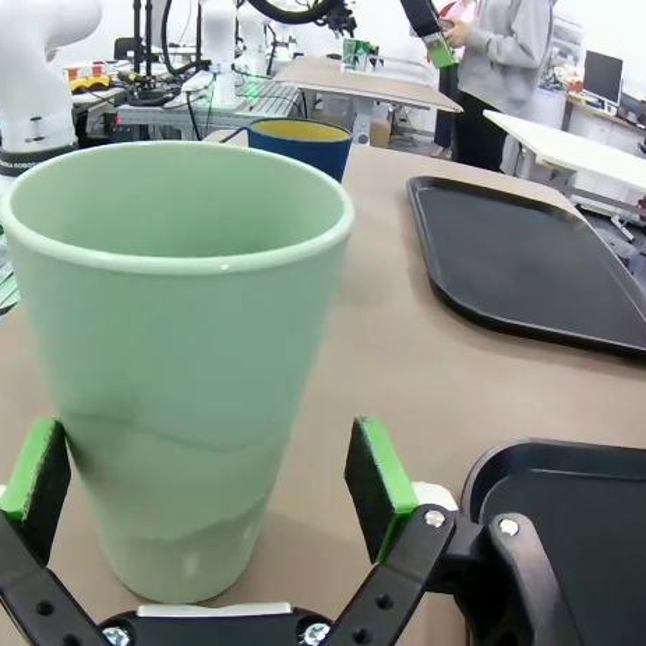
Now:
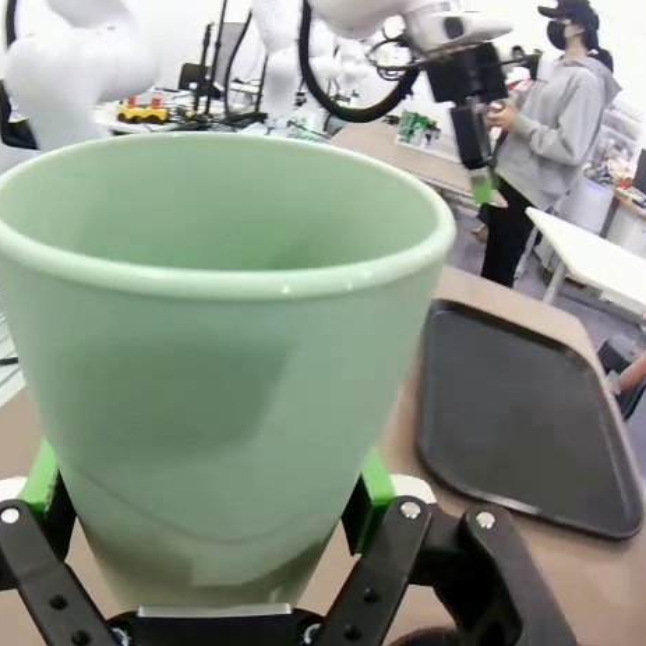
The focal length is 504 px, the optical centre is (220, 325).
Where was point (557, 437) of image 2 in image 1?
[566, 278]
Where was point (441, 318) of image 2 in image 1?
[426, 194]
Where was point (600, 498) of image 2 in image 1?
[624, 326]
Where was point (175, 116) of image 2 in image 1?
[118, 82]
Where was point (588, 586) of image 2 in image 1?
[639, 402]
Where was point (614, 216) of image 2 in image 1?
[570, 119]
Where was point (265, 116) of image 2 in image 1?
[209, 63]
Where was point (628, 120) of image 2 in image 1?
[569, 27]
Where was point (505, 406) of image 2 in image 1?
[508, 256]
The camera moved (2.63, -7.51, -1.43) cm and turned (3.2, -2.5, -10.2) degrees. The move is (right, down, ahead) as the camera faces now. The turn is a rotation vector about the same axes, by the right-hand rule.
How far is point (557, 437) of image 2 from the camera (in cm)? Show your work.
Match in image 1: (566, 278)
Lens distortion: too large to triangulate
Depth by eye ≈ 43.0 cm
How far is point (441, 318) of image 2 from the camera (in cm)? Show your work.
Match in image 1: (426, 194)
Lens distortion: too large to triangulate
Depth by eye ≈ 60.1 cm
